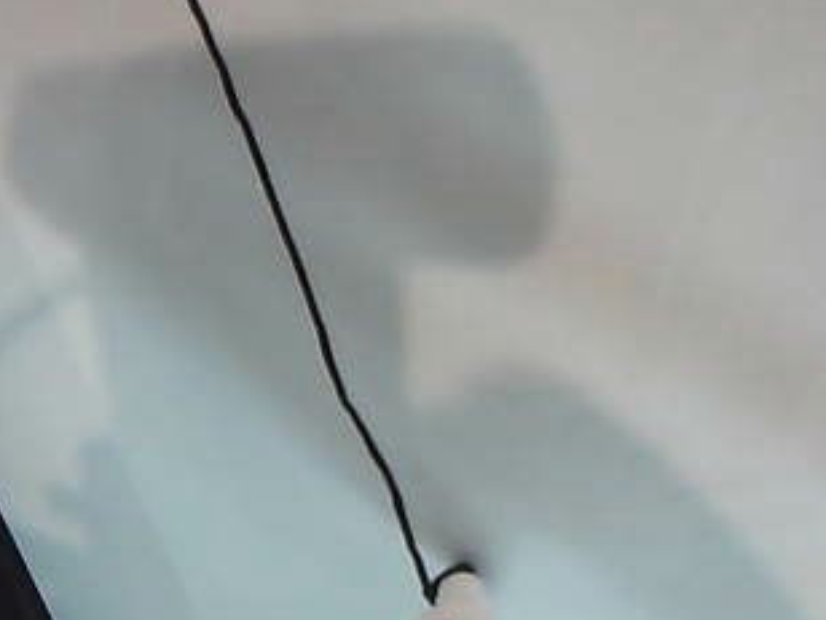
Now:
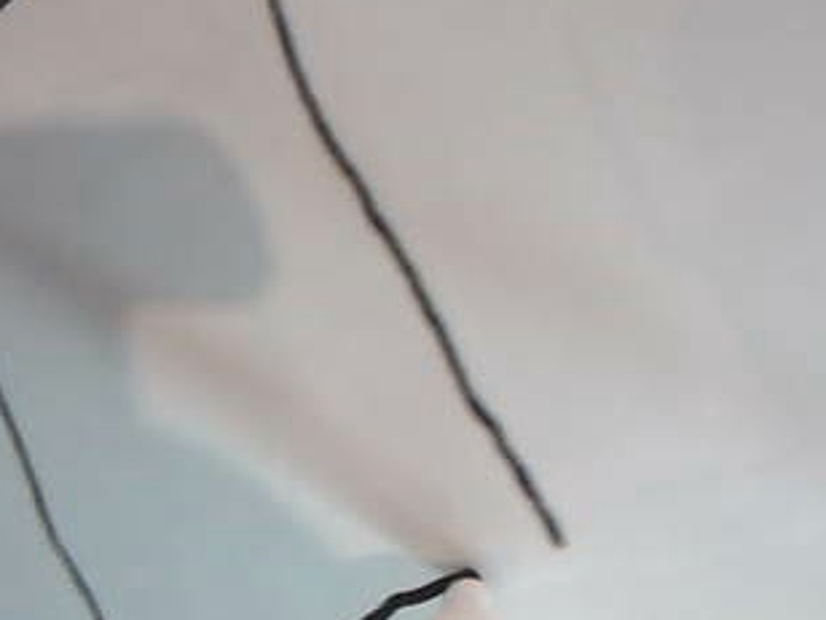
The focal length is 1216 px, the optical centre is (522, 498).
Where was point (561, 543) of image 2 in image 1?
out of view
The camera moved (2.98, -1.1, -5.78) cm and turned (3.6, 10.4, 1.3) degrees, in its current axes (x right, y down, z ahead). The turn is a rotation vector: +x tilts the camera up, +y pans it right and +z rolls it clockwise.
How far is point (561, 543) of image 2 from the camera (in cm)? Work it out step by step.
In image 1: out of view, so can't triangulate
Depth by eye ≈ 17.8 cm
